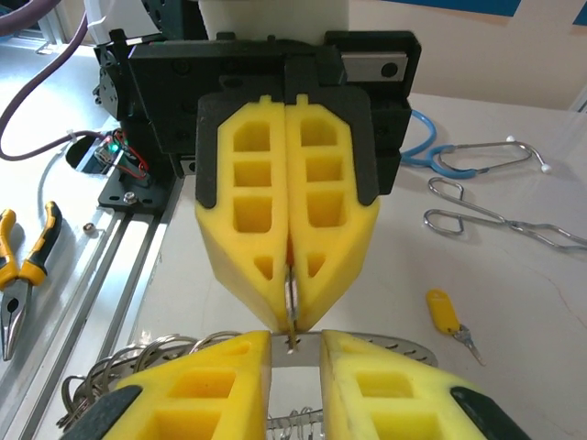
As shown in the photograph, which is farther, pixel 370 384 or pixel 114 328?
pixel 114 328

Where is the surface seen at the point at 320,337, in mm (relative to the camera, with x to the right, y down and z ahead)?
(7, 29, 89)

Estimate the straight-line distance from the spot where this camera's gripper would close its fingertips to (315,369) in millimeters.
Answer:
214

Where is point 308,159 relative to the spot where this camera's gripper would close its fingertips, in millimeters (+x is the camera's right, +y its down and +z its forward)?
(3, -51, 8)

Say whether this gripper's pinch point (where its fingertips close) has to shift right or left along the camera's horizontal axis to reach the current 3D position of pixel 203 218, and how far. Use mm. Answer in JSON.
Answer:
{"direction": "left", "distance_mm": 25}

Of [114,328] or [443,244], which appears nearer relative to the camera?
[114,328]

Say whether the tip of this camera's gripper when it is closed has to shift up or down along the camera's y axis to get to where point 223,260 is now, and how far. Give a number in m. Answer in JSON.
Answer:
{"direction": "up", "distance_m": 0.023}

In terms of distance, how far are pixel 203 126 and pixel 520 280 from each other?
39.0 cm

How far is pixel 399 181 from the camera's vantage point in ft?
1.538

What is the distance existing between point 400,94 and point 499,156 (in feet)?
1.562

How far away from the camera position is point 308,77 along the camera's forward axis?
114mm

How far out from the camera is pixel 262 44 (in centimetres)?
12.7

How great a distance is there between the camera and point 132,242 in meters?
0.357

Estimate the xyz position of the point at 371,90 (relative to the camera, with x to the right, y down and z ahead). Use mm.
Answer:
(31, -51, 141)

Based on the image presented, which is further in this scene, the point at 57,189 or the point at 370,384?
the point at 57,189

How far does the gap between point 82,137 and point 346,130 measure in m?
0.461

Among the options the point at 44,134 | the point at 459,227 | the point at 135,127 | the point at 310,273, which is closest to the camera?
the point at 310,273

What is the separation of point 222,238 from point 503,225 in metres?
0.434

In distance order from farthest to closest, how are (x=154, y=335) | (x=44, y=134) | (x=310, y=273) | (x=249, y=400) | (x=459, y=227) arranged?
1. (x=44, y=134)
2. (x=459, y=227)
3. (x=154, y=335)
4. (x=310, y=273)
5. (x=249, y=400)

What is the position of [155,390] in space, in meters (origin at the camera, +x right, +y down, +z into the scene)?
(-0.024, 0.030, 0.062)

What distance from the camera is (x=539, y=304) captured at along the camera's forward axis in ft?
1.170

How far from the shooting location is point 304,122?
4.20 inches

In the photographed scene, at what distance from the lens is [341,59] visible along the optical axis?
0.399 ft

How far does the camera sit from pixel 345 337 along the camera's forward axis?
0.085 m

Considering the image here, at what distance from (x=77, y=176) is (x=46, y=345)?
0.205m

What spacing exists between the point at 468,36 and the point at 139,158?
59.3 centimetres

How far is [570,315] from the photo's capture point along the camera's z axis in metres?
0.351
